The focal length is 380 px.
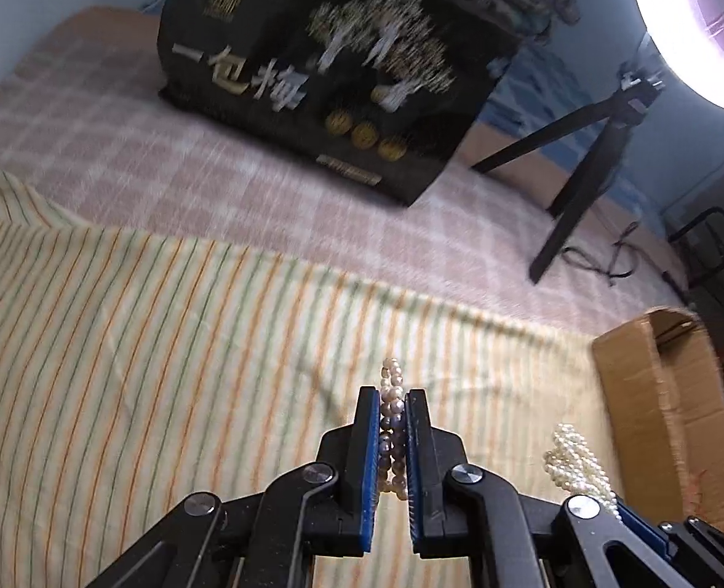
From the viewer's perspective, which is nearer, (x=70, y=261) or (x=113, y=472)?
(x=113, y=472)

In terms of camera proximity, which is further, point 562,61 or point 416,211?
point 562,61

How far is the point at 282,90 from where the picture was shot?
221 millimetres

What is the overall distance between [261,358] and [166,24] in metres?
0.242

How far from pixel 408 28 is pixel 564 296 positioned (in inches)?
10.08

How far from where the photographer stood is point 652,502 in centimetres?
18.8

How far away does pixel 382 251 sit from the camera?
249 mm

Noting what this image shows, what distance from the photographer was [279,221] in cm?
22.9

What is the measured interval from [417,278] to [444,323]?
3.5cm

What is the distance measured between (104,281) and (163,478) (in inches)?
4.06

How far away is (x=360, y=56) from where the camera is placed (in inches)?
8.01

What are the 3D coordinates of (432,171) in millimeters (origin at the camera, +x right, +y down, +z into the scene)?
(47, -84, 247)

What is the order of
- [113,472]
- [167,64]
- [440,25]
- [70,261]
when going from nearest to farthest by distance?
1. [113,472]
2. [70,261]
3. [440,25]
4. [167,64]

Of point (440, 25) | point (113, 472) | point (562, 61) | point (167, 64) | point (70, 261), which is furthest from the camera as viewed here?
point (562, 61)

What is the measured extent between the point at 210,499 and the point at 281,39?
246mm

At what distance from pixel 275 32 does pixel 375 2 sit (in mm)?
66

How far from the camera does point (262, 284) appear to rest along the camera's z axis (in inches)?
7.99

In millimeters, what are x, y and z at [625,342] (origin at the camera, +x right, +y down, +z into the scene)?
(207, 37, 244)

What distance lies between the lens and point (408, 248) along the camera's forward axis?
26.0cm

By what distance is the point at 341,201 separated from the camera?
0.842 feet

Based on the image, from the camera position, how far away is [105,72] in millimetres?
234

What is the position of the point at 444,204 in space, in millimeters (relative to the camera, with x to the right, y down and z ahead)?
(67, -74, 302)

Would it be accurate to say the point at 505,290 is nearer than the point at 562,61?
Yes
